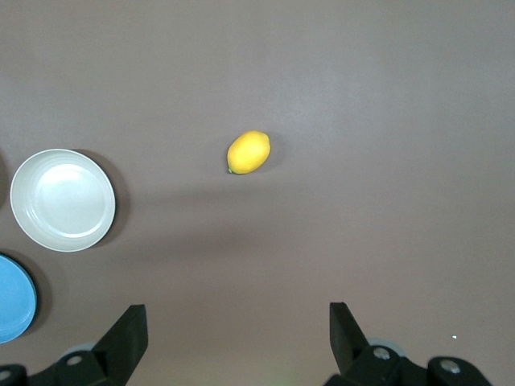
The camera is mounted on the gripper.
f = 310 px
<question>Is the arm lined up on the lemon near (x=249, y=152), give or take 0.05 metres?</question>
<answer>No</answer>
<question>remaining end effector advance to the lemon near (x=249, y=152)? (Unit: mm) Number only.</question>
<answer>376</answer>
